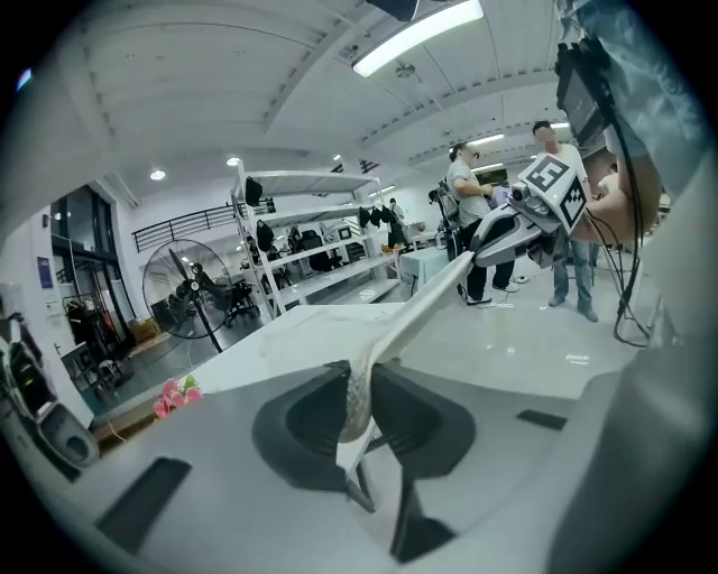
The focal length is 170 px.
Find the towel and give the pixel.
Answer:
[362,388]

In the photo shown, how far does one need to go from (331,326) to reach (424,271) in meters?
1.341

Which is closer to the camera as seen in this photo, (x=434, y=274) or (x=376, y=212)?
(x=434, y=274)

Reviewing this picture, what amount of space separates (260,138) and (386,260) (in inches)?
98.27

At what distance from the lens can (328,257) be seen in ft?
11.122

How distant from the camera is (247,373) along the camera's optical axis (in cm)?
41.9

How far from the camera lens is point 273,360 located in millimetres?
470

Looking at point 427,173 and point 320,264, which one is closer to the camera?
point 320,264

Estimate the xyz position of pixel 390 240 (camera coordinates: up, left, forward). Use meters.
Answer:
(0.681, -0.523, 2.624)

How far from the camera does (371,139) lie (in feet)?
8.698

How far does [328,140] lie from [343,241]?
78.85 inches

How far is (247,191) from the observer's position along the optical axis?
116.8 centimetres

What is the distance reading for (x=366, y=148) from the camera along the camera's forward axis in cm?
281.8

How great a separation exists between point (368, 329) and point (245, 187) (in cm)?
152.2

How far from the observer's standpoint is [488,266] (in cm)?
20.6

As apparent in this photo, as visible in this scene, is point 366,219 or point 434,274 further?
point 366,219

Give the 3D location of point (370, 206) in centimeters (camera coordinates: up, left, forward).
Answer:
(107.5, -17.8, 225.9)

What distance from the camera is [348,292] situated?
9.511 ft
